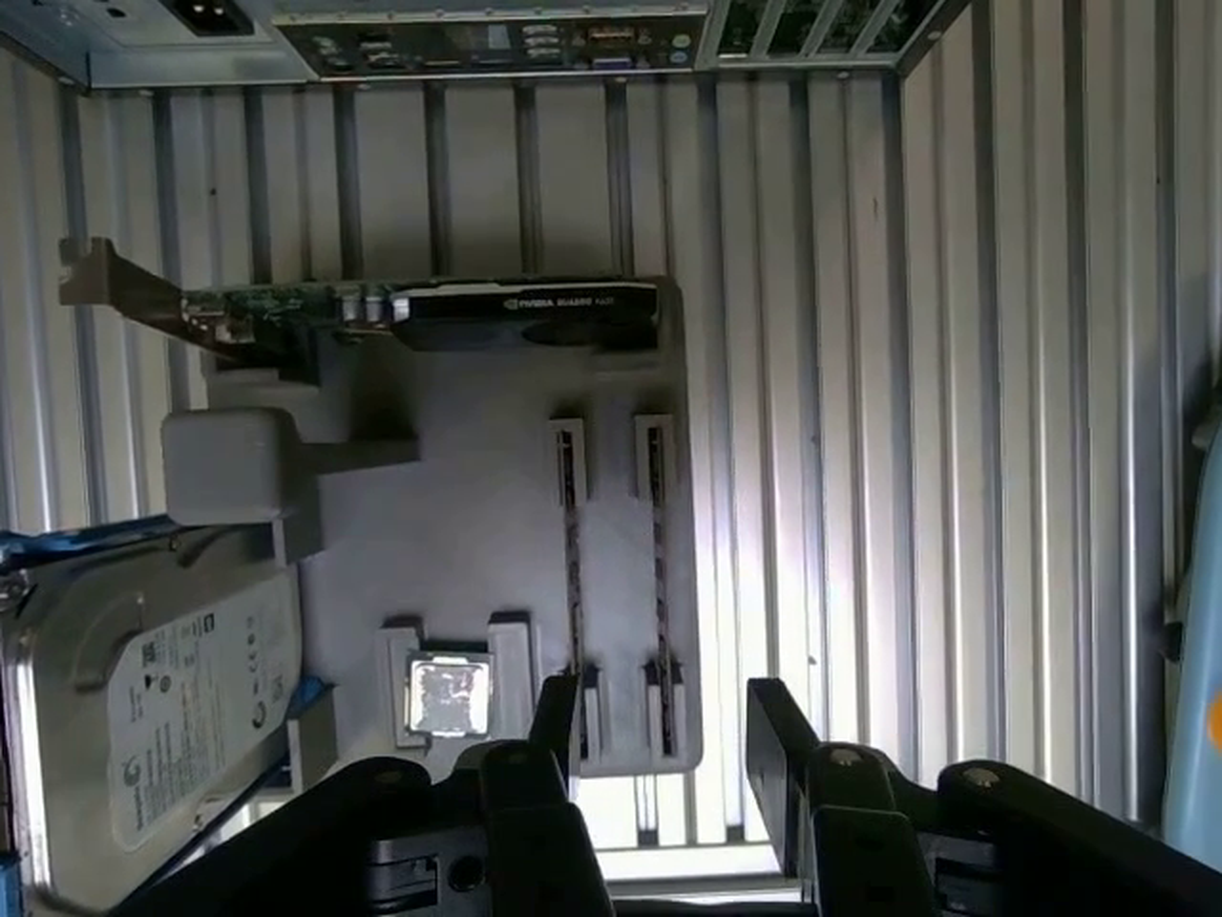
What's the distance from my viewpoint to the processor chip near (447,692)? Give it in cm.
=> 31.8 centimeters
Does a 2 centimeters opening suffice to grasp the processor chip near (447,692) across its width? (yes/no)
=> No
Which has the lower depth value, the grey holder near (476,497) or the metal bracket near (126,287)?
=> The metal bracket
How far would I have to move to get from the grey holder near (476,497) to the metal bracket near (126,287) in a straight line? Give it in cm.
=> 15.2 centimeters
